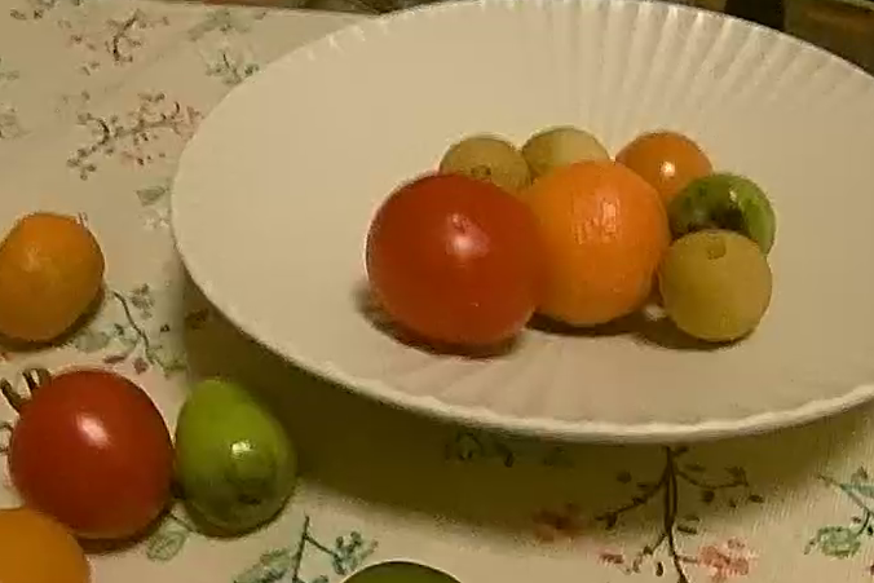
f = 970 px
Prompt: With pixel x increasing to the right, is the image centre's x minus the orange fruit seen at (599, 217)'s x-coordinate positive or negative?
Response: negative

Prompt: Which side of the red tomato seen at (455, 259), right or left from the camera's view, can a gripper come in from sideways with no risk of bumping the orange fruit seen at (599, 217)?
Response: left

